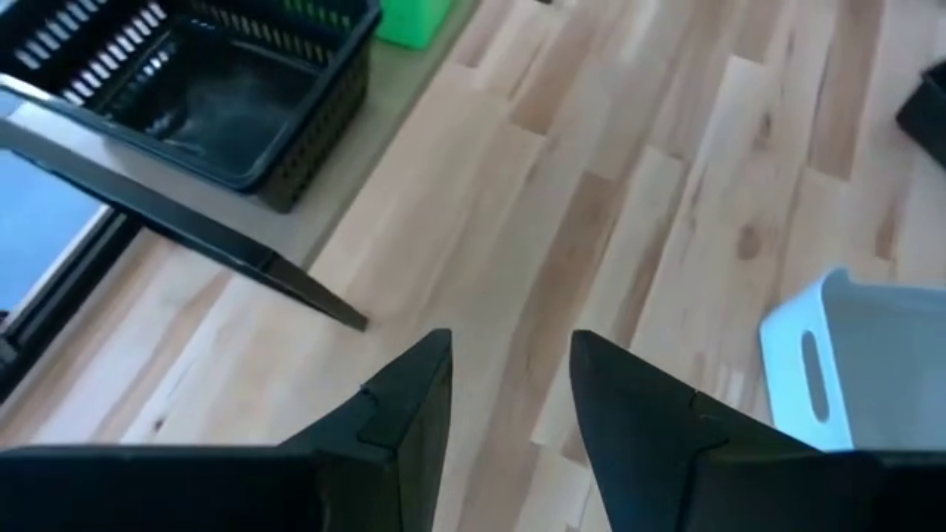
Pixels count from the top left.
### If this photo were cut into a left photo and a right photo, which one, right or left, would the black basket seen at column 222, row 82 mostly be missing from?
Right.

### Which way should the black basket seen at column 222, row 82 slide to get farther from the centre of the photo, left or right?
Left.

